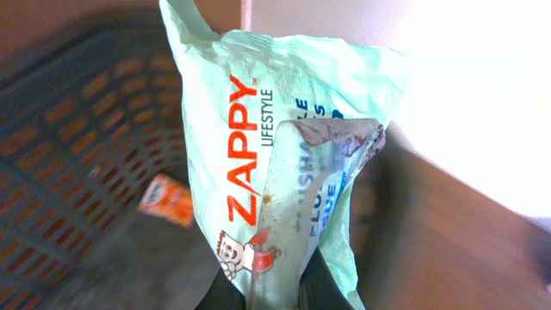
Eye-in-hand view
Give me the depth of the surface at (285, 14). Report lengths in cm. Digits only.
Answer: 55.8
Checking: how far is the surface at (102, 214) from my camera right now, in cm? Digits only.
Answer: 35.2
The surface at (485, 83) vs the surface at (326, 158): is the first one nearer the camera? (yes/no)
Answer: no
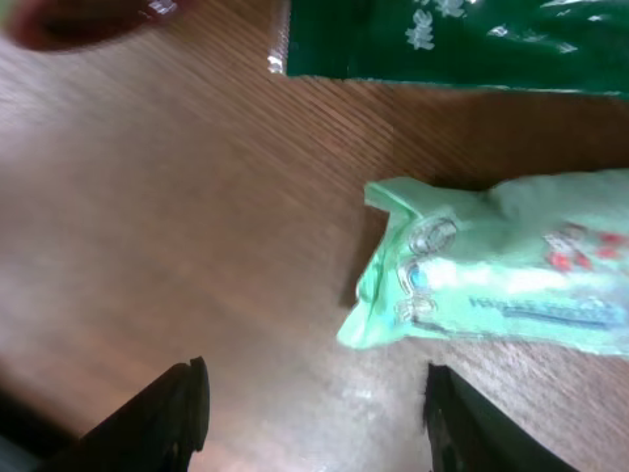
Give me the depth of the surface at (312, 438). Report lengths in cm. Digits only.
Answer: 21.5
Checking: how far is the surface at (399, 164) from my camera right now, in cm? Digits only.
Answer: 15.3
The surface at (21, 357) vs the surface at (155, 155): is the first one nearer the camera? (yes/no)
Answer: no
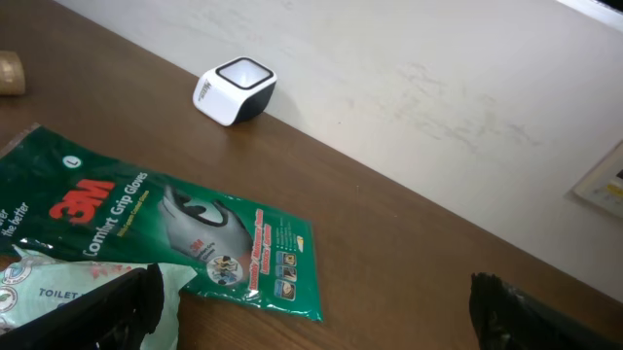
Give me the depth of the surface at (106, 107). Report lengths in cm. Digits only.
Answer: 43.1
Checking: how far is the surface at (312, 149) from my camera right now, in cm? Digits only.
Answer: 59.3
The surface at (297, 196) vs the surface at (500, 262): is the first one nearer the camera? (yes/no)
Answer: yes
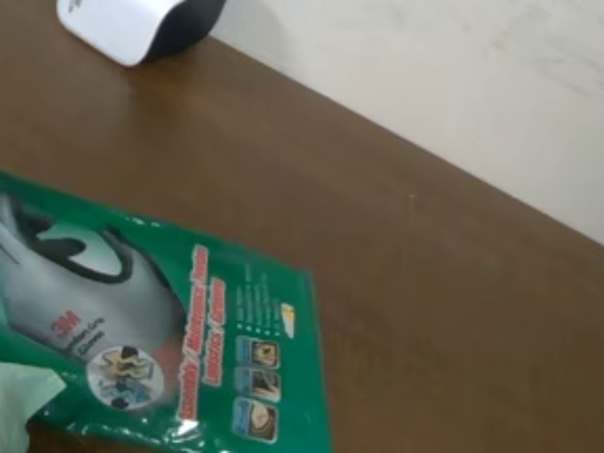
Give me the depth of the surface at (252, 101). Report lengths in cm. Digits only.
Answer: 55.9
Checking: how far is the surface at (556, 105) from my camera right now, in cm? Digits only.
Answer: 58.8
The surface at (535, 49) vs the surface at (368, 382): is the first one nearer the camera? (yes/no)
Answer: no
